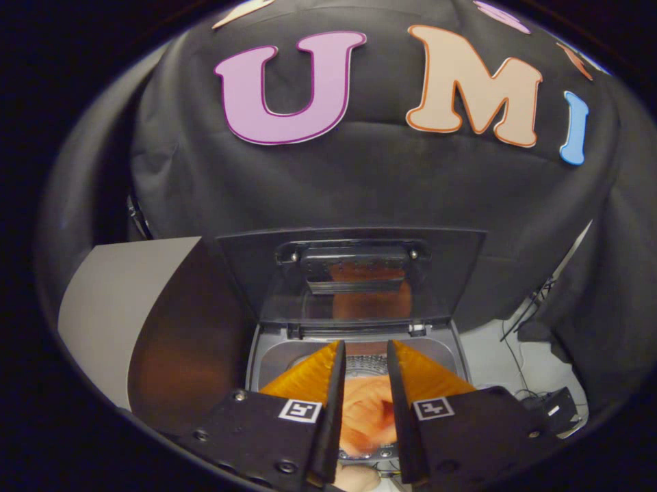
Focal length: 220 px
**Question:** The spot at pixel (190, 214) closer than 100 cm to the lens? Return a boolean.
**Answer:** true

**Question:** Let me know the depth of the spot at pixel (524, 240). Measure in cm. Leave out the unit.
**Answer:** 47

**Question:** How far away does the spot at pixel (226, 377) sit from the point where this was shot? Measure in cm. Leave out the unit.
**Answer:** 28

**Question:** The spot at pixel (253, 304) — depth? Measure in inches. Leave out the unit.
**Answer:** 14

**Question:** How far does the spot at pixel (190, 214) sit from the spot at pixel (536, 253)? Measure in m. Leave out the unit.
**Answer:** 1.07

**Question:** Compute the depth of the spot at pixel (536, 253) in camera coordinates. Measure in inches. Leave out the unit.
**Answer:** 20

